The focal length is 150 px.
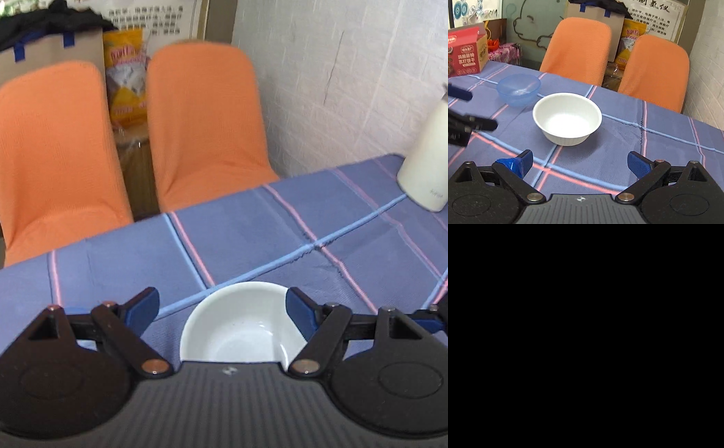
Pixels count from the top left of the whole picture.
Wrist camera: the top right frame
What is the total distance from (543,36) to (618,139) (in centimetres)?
141.4

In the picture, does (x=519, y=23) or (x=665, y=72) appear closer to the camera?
(x=665, y=72)

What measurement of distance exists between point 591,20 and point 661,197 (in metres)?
0.873

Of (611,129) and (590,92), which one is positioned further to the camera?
(590,92)

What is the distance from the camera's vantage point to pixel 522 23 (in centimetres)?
131.7

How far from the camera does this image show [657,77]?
76.8cm

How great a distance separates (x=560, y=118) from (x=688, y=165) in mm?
254

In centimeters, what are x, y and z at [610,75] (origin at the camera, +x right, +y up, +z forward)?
(16.7, 25.1, 104.7)

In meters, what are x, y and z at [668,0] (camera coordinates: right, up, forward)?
(0.628, 0.840, 0.826)

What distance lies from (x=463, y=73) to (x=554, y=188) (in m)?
0.476

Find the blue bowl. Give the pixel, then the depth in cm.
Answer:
(518,89), 36.2 cm

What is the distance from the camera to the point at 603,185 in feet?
0.704

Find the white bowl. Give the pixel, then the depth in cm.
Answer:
[567, 118], 30.6 cm

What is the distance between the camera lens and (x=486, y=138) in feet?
0.787

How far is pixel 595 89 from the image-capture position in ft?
1.403

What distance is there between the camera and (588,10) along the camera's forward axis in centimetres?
91.8

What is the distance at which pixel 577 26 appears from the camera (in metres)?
0.768

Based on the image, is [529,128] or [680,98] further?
[680,98]

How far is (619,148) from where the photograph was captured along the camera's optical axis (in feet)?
0.904
